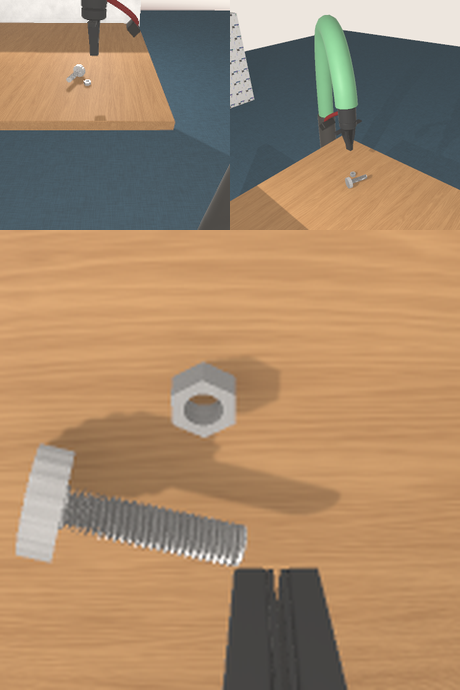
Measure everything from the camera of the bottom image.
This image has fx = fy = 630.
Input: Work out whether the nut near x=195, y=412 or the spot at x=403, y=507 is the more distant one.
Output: The spot at x=403, y=507
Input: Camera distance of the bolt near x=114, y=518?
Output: 204 mm
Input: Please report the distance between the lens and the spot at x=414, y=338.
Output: 185 mm
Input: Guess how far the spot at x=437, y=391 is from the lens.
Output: 199 mm
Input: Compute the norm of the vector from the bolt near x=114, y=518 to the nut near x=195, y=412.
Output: 44 mm
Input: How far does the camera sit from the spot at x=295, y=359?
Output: 190 mm
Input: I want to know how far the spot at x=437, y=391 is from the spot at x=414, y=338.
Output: 23 mm
